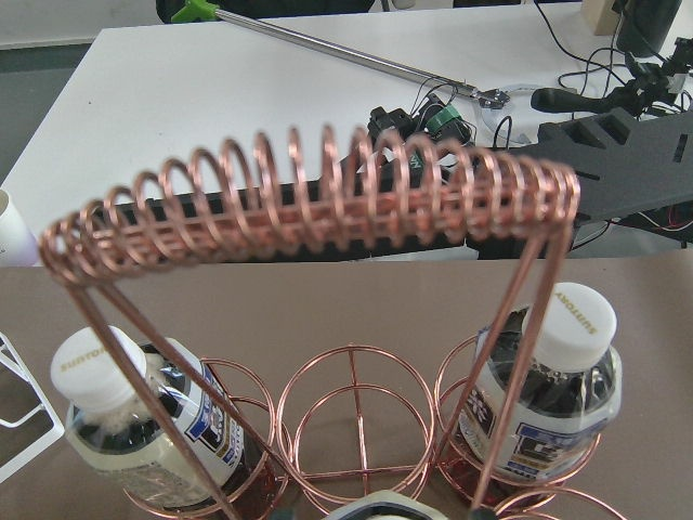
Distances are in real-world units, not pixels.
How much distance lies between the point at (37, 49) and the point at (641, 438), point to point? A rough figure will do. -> About 287 cm
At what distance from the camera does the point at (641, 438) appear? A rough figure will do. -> About 36 cm
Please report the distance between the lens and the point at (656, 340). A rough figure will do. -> About 41 cm
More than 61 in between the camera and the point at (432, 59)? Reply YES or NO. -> NO
